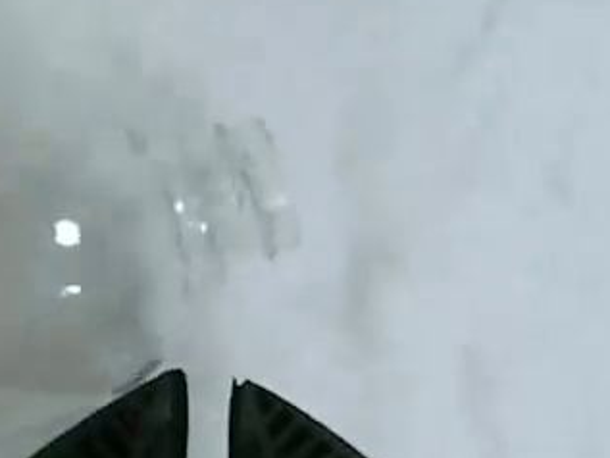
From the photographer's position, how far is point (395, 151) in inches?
5.92

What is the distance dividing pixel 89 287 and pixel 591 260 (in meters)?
0.086

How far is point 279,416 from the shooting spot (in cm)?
12.6

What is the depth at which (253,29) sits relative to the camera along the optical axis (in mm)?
149

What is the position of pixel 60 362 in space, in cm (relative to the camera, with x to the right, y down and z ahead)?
(-4.2, 2.3, 14.6)

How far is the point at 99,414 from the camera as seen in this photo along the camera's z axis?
4.84 inches

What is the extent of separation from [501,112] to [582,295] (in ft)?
0.113

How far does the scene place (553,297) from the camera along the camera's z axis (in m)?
0.152

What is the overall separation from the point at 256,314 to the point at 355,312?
0.056ft

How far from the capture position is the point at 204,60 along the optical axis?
0.485 ft

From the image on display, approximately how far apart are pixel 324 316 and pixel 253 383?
0.021m

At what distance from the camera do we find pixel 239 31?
148 millimetres

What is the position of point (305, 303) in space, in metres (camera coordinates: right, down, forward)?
(0.000, 0.013, 0.149)

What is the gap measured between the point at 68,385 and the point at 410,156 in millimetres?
71

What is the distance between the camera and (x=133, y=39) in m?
0.147

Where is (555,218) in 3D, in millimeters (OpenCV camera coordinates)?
(43, -2, 152)

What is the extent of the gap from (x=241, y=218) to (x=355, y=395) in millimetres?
37

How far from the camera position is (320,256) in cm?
14.9
